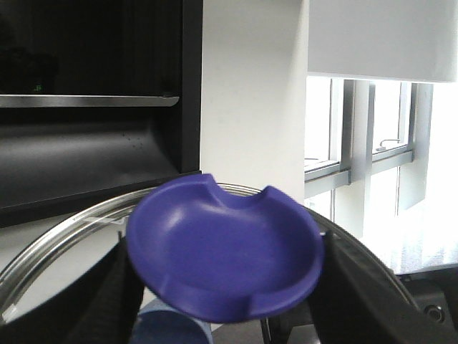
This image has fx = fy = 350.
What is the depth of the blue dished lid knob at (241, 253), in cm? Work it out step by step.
Real size ≈ 5.8 cm
Edges: (127, 231), (320, 269)
Size in pixels = √((320 - 127)² + (269 - 231)²) = 197 px
Depth = focal length · real size / size in pixels = 350 · 5.8 / 197 = 10.3 cm
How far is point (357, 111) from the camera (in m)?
1.659
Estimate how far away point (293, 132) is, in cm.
78.1
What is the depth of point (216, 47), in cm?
59.5
